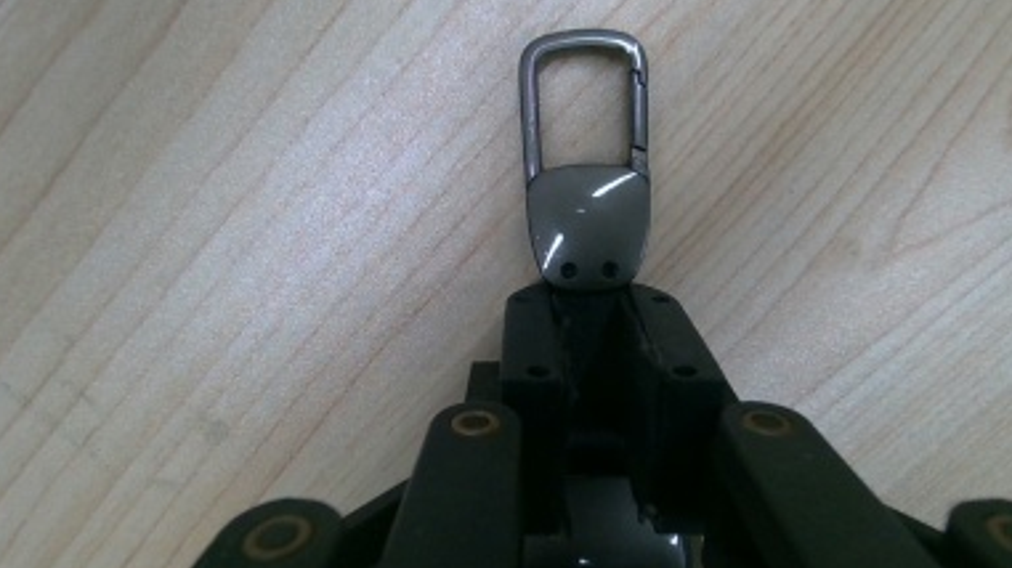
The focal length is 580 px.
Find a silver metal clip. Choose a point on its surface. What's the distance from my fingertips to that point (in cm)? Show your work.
Where the fingertips would meet: pixel (581, 333), depth ≈ 11.2 cm
Silver metal clip: pixel (588, 200), depth ≈ 8.2 cm
Forward = object depth − fingertip depth = 8.2 − 11.2 = -3.0 cm
Right of the fingertips ≈ -0.2 cm
Down from the fingertips ≈ -2.1 cm
Distance = √(forward² + right² + down²) = √((-3.0)² + (-0.2)² + (-2.1)²) = 3.7 cm
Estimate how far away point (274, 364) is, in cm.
10.9
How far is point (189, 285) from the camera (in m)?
0.105
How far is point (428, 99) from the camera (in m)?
0.099
